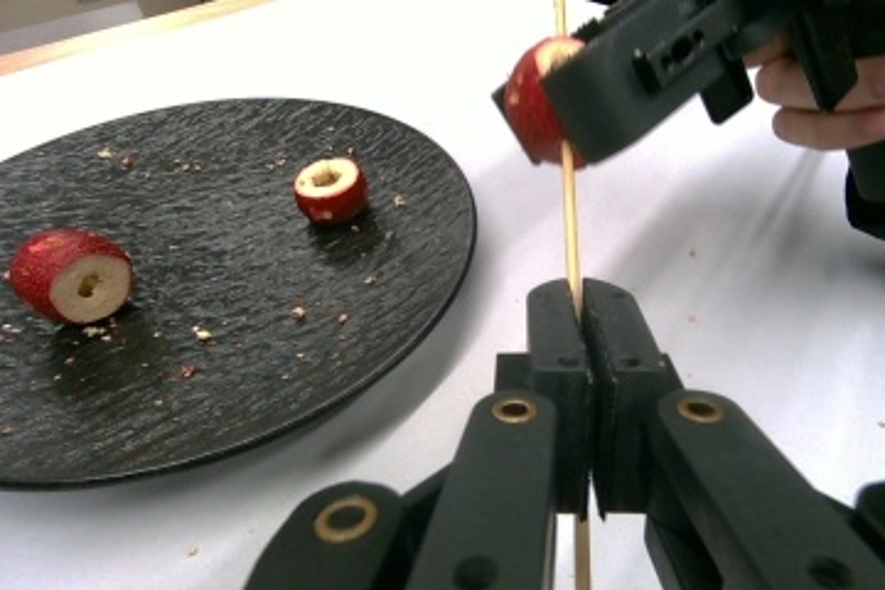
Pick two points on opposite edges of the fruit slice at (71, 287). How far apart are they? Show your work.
Physical span ≈ 3.1 cm
Edge pixels: (71, 229), (71, 323)
Span in the image = 323 - 229 = 94 px
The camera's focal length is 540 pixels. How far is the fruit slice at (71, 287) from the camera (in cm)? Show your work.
Depth = focal length * physical span / span in the image = 540 * 3.1 / 94 = 17.8 cm
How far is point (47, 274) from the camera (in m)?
0.165
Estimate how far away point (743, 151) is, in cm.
30.6
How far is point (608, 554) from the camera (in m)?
0.148
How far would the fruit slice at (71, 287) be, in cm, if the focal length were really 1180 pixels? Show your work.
Depth = focal length * physical span / span in the image = 1180 * 3.1 / 94 = 38.9 cm
